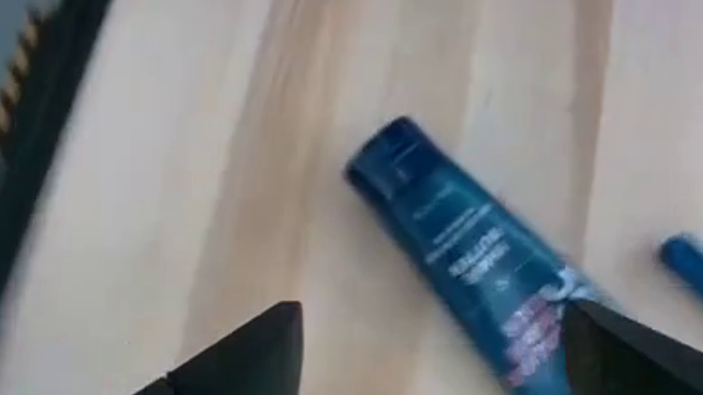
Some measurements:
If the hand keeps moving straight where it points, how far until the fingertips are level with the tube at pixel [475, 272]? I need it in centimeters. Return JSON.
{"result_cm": 6.8}

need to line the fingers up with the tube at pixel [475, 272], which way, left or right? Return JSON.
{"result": "right"}

